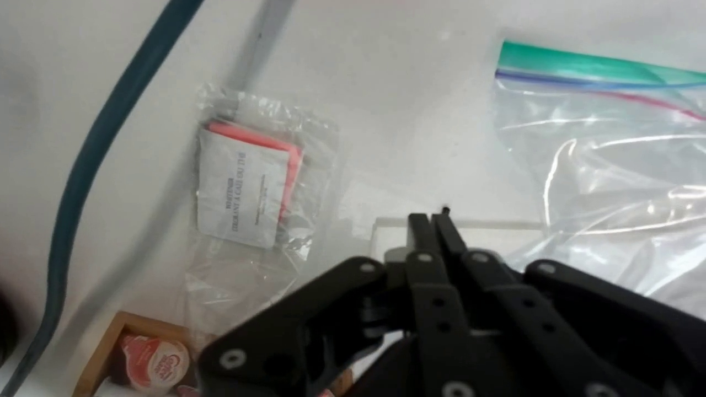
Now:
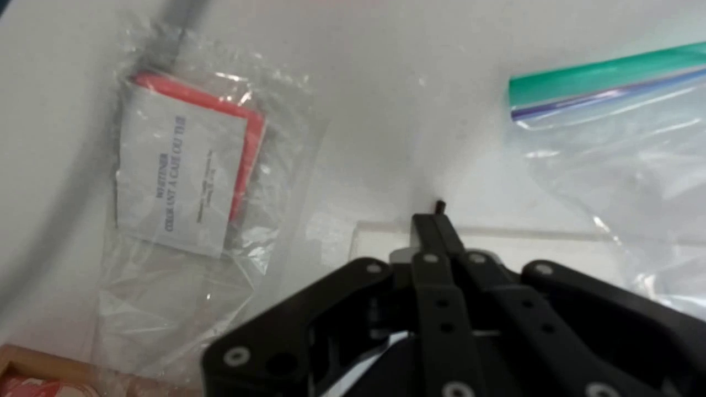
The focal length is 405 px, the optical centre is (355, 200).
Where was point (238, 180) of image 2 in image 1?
[284, 194]
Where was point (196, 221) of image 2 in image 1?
[254, 224]
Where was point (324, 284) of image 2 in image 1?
on the gripper
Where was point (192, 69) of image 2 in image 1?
[248, 117]
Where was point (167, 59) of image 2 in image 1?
[231, 112]
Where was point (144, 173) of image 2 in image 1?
[217, 192]
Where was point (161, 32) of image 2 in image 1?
[225, 95]
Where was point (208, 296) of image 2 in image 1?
[265, 277]
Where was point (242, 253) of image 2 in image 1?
[288, 246]
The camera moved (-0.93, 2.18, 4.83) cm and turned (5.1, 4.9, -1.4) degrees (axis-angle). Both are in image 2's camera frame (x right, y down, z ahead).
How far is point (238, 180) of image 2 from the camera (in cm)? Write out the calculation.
Same point in image 1: (284, 194)
Lens distortion: small
Corrected for the turn = (284, 194) rotated by (-5.1, -4.9, 1.4) degrees = (247, 228)
Shift in y = 228 - 180 = 48 px
Pixels from centre = 228 - 200 = 28 px
Depth = (focal length * move down - pixels from centre * move ahead) / shift = (405 * 2.18 - 28 * 4.83) / 48 = (882.9 - 135.24) / 48 = 747.66 / 48 = 15.6 cm
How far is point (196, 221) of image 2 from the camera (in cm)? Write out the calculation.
Same point in image 1: (254, 224)
Lens distortion: small
Corrected for the turn = (254, 224) rotated by (-5.1, -4.9, 1.4) degrees = (214, 259)
Shift in y = 259 - 221 = 38 px
Pixels from centre = 259 - 200 = 59 px
Depth = (focal length * move down - pixels from centre * move ahead) / shift = (405 * 2.18 - 59 * 4.83) / 38 = (882.9 - 284.97) / 38 = 597.93 / 38 = 15.7 cm
